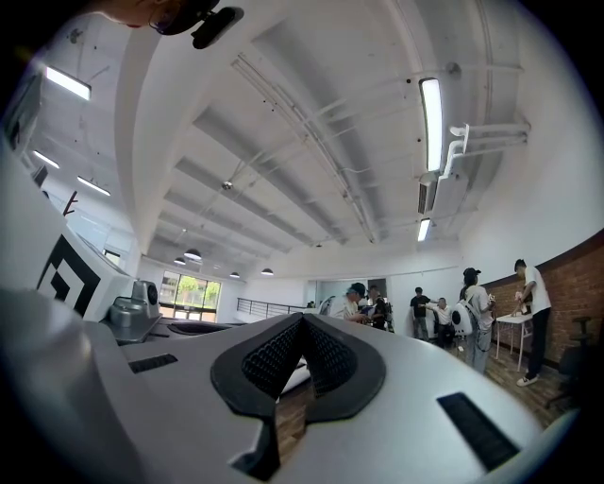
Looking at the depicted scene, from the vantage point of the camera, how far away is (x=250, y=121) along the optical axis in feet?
5.07

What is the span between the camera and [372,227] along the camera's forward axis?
362.0 centimetres

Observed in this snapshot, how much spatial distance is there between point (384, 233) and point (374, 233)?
0.50 m

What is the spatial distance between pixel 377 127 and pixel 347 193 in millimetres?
1268

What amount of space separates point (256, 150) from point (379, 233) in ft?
13.30

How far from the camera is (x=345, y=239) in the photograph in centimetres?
513.6

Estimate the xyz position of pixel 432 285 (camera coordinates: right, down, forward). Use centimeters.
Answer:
(368.1, 116.2, 310.8)

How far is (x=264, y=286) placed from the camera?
6.14m

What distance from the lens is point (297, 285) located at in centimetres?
543.2

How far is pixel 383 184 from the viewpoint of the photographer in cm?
236.4

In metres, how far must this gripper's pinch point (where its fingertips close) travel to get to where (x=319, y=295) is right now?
5.65

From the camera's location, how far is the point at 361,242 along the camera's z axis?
478.4 cm

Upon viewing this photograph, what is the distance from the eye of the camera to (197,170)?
7.651 feet

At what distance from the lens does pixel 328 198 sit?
3.03 m

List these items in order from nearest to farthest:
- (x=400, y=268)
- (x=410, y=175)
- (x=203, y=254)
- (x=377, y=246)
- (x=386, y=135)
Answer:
(x=386, y=135), (x=410, y=175), (x=400, y=268), (x=377, y=246), (x=203, y=254)

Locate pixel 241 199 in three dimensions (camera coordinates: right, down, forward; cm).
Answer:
(-151.9, -108.0, 320.8)

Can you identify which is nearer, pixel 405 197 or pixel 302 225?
pixel 405 197

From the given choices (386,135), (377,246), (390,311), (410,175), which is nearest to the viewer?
(386,135)

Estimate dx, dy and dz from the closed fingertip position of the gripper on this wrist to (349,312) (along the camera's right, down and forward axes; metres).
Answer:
(0.564, 0.768, 1.455)

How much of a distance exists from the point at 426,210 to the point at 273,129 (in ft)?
9.10

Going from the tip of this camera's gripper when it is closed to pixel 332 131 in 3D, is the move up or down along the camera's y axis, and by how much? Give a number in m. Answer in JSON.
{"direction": "up", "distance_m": 1.590}

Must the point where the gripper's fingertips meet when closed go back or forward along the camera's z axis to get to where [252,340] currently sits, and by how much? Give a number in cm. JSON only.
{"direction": "back", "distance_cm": 4.4}

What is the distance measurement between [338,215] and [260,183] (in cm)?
209.2

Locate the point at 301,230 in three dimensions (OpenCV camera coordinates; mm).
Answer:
(-60, -467, 4703)

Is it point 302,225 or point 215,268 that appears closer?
point 302,225

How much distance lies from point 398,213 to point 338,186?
1835 millimetres

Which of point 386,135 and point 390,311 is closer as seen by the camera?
point 386,135
